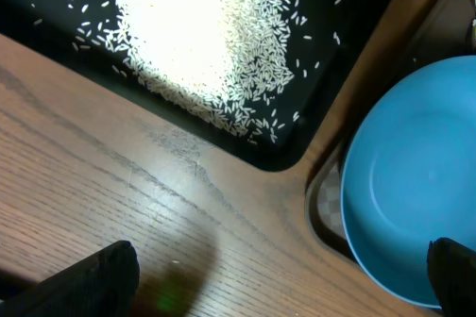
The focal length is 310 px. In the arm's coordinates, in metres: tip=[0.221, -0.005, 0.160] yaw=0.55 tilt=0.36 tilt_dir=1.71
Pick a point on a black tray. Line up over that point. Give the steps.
Black tray: at (6, 11)
Spot straight below the gripper: (250, 165)
Offset right in the picture ≈ -0.177 m
Offset up in the picture ≈ 0.113 m
Picture right, in the arm's axes = (cos(yaw), sin(yaw)) = (cos(0.55), sin(0.55)) = (0.853, 0.523)
Picture up, in the arm's axes = (-sin(yaw), cos(yaw)) = (-0.523, 0.853)
Move = offset right · picture right + offset up · picture up = -0.177 · (0.853, 0.523) + 0.113 · (-0.523, 0.853) = (-0.210, 0.004) m
Target = tip + move = (0.221, -0.005) + (-0.210, 0.004) = (0.011, -0.001) m
Length of the move = √((-0.210)² + 0.004²) = 0.210 m
Lined up to begin with (within 0.02 m)? 0.210 ≥ 0.02, so no
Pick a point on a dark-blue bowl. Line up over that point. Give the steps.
Dark-blue bowl: at (461, 171)
Spot straight below the gripper: (250, 165)
Offset right in the picture ≈ 0.197 m
Offset up in the picture ≈ -0.010 m
Picture right, in the arm's axes = (cos(yaw), sin(yaw)) = (cos(0.55), sin(0.55)) = (0.853, 0.523)
Picture up, in the arm's axes = (-sin(yaw), cos(yaw)) = (-0.523, 0.853)
Move = offset right · picture right + offset up · picture up = 0.197 · (0.853, 0.523) + (-0.010) · (-0.523, 0.853) = (0.173, 0.095) m
Target = tip + move = (0.221, -0.005) + (0.173, 0.095) = (0.394, 0.090) m
Length of the move = √(0.173² + 0.095²) = 0.197 m
Lined up to begin with (within 0.02 m)? 0.197 ≥ 0.02, so no
